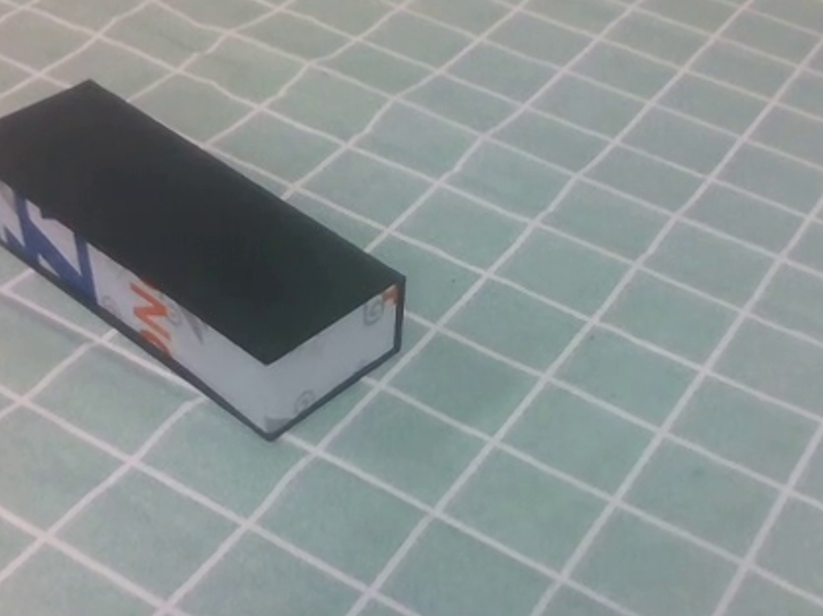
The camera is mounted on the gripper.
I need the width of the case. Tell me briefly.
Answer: Somewhere near 75 millimeters.
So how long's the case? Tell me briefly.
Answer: About 173 millimeters.
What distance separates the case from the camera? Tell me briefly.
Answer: About 418 millimeters from the camera.
